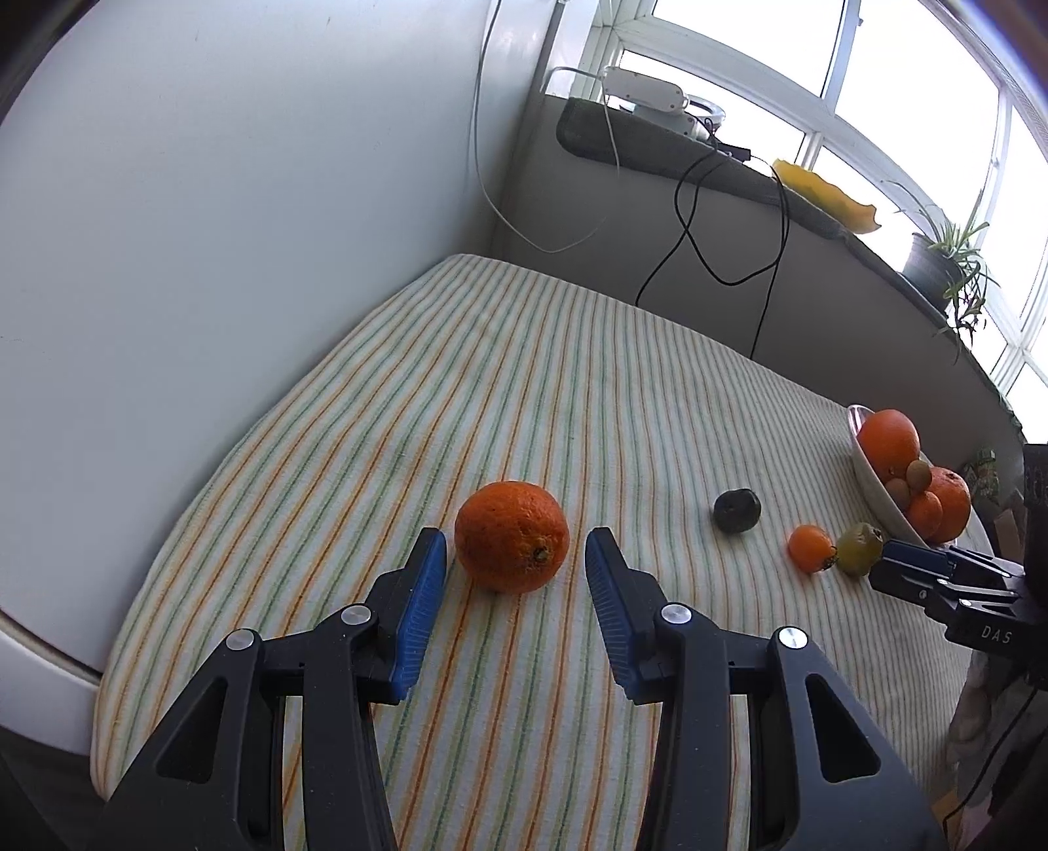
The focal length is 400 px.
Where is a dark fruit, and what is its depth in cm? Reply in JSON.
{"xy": [737, 509], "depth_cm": 17.7}
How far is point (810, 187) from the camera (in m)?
0.406
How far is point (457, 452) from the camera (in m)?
0.177
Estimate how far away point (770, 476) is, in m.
0.224
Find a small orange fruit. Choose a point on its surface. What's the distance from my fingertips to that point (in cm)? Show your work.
Where the fingertips would meet: at (516, 539), depth ≈ 13.1 cm
Small orange fruit: at (511, 530), depth ≈ 12.0 cm
Ahead = object depth - fingertip depth = 12.0 - 13.1 = -1.1 cm
Right of the fingertips ≈ -0.1 cm
Down from the fingertips ≈ -0.6 cm
Distance = √(ahead² + right² + down²) = √((-1.1)² + (-0.1)² + (-0.6)²) = 1.3 cm
